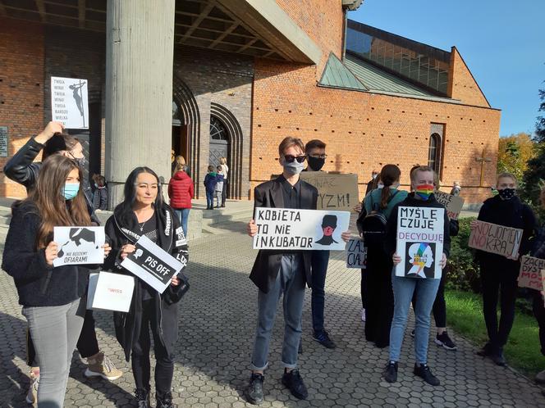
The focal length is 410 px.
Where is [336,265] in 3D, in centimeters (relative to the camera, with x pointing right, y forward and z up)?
(140, 893, -133)

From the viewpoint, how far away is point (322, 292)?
4.62m

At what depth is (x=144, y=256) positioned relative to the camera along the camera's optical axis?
2.95 meters

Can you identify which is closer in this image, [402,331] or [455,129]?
[402,331]

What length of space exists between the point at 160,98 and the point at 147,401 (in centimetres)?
790

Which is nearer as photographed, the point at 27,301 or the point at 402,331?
the point at 27,301

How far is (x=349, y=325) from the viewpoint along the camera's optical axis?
5184 mm

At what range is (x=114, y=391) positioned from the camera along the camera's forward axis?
344 centimetres

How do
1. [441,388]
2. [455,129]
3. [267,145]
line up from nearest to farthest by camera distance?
[441,388], [267,145], [455,129]

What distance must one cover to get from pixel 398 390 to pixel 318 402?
78cm

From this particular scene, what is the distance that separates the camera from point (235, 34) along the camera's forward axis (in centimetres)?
1734

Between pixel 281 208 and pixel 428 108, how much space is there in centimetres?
2441

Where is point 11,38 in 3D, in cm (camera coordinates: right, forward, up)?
(-1020, 1611, 647)

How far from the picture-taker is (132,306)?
3.02 metres

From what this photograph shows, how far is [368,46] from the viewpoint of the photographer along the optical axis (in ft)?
110

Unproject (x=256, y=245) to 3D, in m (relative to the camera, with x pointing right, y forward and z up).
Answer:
(-0.13, 3.34, -0.34)

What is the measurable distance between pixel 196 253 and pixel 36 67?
41.0 ft

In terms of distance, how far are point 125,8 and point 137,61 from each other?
119cm

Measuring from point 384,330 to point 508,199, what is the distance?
6.31 ft

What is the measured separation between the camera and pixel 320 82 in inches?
880

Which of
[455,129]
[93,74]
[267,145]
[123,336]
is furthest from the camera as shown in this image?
[455,129]

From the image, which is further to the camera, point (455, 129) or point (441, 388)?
point (455, 129)

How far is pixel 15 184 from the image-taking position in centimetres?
1650
